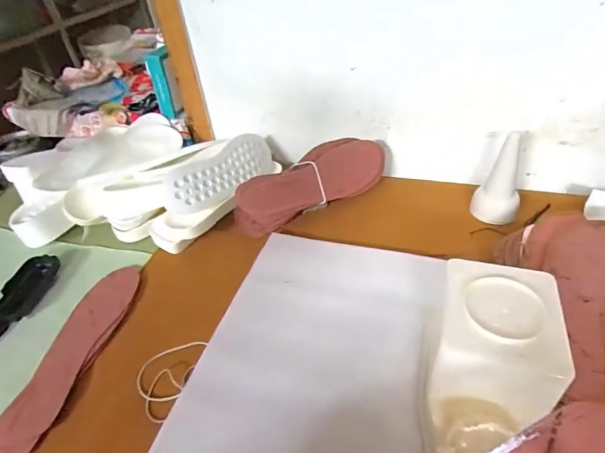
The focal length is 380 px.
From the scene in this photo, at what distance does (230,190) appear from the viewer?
2.066 ft

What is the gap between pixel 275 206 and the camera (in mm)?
592

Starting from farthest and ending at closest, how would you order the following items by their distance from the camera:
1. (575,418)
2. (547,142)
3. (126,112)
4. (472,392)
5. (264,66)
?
(126,112), (264,66), (547,142), (472,392), (575,418)

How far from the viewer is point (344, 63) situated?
61.5 cm

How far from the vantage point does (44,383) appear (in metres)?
0.44

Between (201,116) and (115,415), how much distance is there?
0.55m

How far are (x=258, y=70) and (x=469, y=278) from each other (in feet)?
1.66

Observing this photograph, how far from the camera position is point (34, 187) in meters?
0.65

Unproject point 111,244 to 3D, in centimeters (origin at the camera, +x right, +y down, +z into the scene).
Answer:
(-31.8, 3.1, 63.8)

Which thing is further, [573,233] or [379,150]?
[379,150]

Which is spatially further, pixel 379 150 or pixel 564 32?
pixel 379 150

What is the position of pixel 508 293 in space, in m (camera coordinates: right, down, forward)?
(0.184, 0.060, 0.340)

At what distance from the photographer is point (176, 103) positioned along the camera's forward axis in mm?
764

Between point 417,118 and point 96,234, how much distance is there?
0.57 m

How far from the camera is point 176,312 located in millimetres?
542

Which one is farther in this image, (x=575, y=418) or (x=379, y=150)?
(x=379, y=150)

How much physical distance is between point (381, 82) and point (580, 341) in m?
0.45

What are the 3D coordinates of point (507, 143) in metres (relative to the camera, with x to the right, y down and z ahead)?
(0.286, -0.117, 0.531)

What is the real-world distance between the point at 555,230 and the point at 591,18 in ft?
0.90

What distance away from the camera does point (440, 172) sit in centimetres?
65.7

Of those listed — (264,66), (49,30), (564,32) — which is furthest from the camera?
(49,30)

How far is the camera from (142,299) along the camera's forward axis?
52.9 cm

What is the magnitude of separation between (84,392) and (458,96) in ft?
2.15
